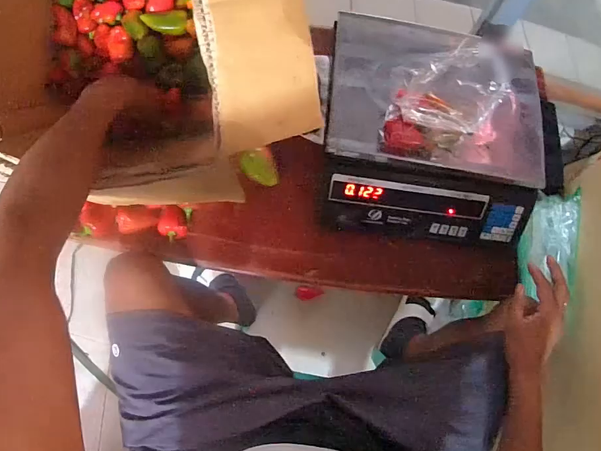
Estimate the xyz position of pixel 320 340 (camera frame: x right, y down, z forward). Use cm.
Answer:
(6.2, 30.7, 106.1)

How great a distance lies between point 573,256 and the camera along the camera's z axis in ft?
1.884

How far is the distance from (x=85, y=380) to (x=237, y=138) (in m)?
0.957

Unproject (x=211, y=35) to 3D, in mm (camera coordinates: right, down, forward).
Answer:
(-71, -159, 309)

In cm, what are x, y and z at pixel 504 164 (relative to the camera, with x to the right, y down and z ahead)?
(29.8, -7.5, 52.9)

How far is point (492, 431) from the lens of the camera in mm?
465

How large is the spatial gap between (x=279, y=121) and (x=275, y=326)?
2.458ft

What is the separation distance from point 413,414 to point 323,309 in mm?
602

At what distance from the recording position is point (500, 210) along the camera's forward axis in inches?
22.57

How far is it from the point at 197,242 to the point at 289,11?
37.8 centimetres

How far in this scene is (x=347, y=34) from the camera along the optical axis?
21.34 inches

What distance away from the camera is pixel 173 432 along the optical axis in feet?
1.506

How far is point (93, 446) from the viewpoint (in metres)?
0.935

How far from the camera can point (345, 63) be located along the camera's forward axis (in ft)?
1.745

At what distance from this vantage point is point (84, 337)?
98.3 cm

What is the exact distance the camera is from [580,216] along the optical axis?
566mm
